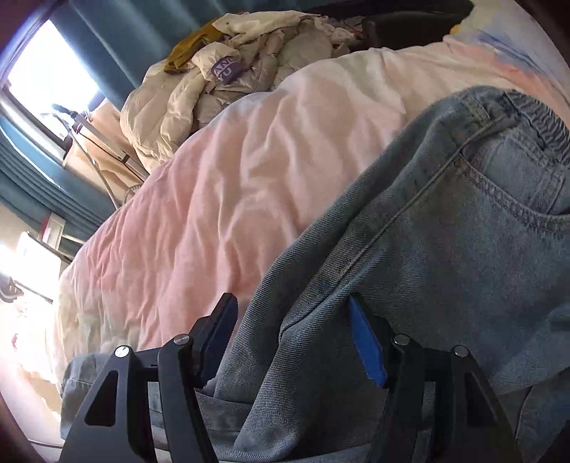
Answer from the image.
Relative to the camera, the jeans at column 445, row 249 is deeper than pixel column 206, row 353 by 38 millimeters.
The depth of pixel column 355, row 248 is 127 millimeters.
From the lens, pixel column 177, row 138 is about 593 millimeters away.
